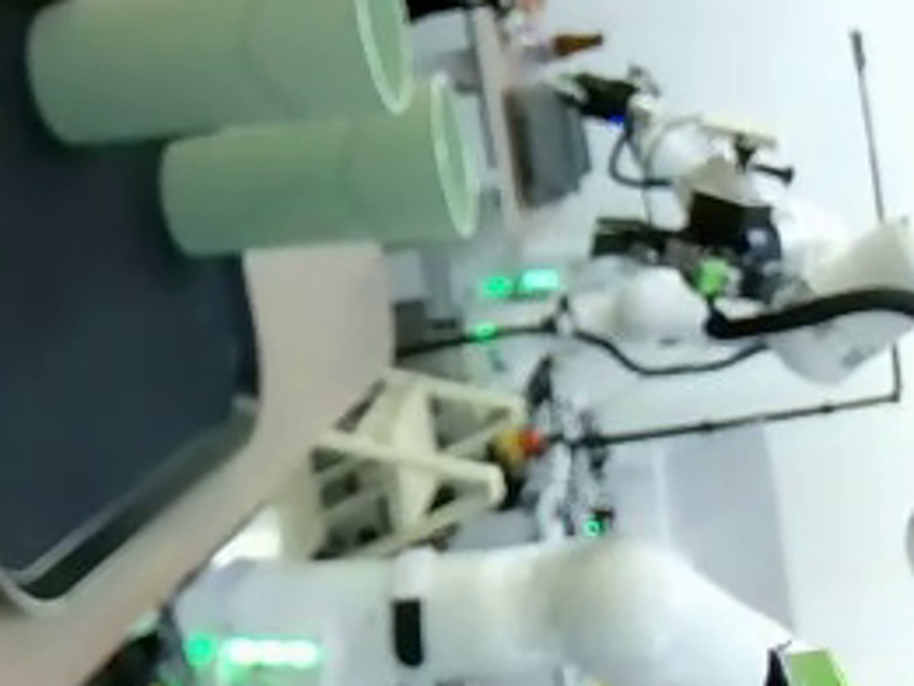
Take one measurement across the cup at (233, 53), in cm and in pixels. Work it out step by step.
Physical size ≈ 17.5 cm
Opposite edges: (41, 109), (405, 4)
Apparent size = √((405 − 41)² + (109 − 4)²) = 379 px
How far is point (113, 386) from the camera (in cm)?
62.1
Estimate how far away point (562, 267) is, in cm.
329.9
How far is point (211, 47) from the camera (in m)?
0.532
